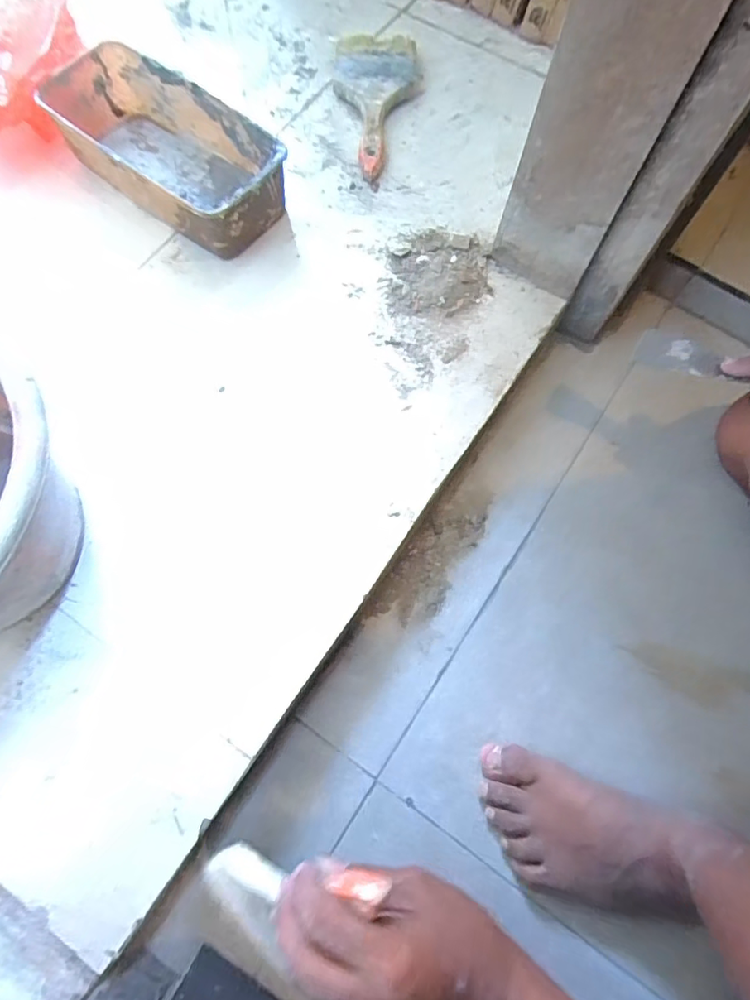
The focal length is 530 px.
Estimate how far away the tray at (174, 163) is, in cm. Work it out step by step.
Opposite edges: (53, 74), (279, 221)
True span across the view ~ 28.2 cm
Span in pixels = sqrt((279 - 53)**2 + (221 - 74)**2) = 270 px
Depth = focal length * true span / span in pixels = 530 * 28.2 / 270 = 55.4 cm
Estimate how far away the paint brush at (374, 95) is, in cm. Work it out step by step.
Opposite edges: (378, 37), (373, 186)
True span across the view ~ 17.2 cm
Span in pixels = sqrt((378 - 373)**2 + (186 - 37)**2) = 149 px
Depth = focal length * true span / span in pixels = 530 * 17.2 / 149 = 61.2 cm
